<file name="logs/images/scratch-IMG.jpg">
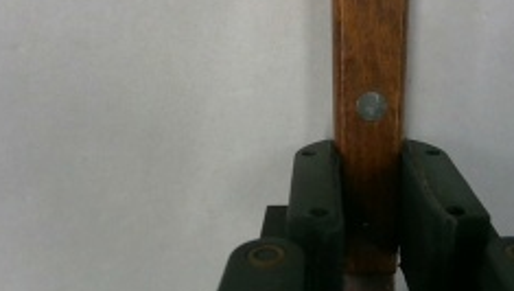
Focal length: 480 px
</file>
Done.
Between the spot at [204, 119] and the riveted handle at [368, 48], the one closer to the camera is the riveted handle at [368, 48].
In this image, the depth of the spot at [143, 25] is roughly 112 mm.
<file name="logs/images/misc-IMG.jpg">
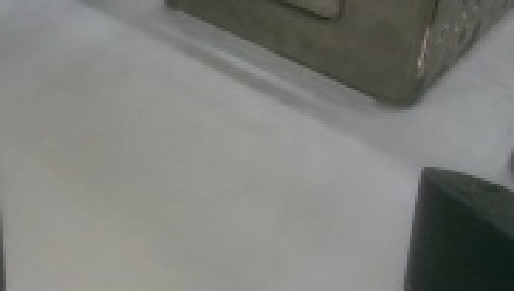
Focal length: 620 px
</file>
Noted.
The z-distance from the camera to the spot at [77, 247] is 223 mm.
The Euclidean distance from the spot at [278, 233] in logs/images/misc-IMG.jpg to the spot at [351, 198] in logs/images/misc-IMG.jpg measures 32 mm.
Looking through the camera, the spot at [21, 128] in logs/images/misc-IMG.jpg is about 270 mm away.
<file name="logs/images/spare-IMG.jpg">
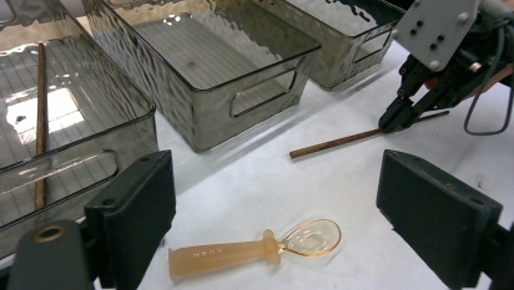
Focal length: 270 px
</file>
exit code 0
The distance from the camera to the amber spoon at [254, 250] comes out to 199 mm.
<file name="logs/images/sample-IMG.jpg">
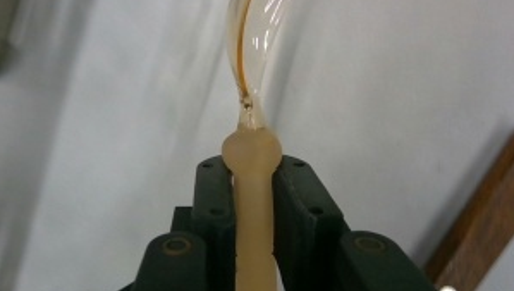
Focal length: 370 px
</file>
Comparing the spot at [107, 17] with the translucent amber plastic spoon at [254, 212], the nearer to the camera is the translucent amber plastic spoon at [254, 212].
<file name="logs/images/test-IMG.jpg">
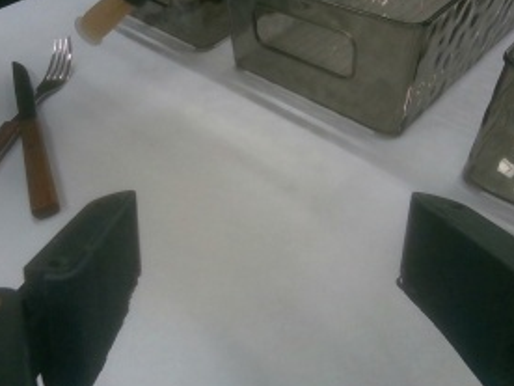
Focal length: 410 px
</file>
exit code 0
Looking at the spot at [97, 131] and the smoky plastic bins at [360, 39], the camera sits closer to the smoky plastic bins at [360, 39].
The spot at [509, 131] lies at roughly 196 mm from the camera.
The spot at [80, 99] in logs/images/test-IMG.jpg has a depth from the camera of 320 mm.
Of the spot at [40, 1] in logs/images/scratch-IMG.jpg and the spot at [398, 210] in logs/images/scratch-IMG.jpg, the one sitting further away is the spot at [40, 1] in logs/images/scratch-IMG.jpg.
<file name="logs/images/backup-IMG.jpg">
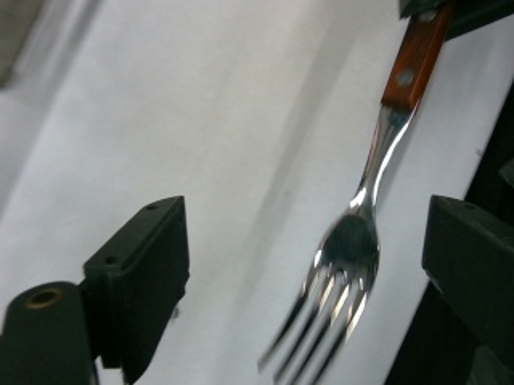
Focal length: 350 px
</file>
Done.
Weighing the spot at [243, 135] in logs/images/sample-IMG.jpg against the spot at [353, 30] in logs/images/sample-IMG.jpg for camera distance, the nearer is the spot at [243, 135] in logs/images/sample-IMG.jpg.
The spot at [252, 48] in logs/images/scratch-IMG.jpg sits 108 mm from the camera.
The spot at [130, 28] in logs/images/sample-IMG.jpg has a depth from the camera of 130 mm.
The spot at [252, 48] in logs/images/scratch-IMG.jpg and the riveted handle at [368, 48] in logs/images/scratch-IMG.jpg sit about 35 mm from each other.
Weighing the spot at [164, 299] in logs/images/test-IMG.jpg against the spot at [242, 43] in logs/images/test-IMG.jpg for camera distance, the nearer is the spot at [164, 299] in logs/images/test-IMG.jpg.
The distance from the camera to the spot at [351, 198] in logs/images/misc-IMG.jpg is 239 mm.
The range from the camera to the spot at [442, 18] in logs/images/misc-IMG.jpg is 249 mm.
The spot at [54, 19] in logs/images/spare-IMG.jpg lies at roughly 317 mm from the camera.
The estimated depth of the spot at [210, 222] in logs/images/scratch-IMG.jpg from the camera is 117 mm.
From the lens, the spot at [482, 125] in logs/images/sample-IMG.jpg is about 134 mm away.
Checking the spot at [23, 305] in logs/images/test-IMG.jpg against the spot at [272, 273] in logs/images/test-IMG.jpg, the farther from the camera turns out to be the spot at [272, 273] in logs/images/test-IMG.jpg.
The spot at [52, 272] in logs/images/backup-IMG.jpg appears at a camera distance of 186 mm.
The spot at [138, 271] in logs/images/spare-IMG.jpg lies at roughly 71 mm from the camera.
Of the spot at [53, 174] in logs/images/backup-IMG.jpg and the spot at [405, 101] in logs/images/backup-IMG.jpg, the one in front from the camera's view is the spot at [405, 101] in logs/images/backup-IMG.jpg.
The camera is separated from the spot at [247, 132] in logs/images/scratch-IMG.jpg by 111 mm.
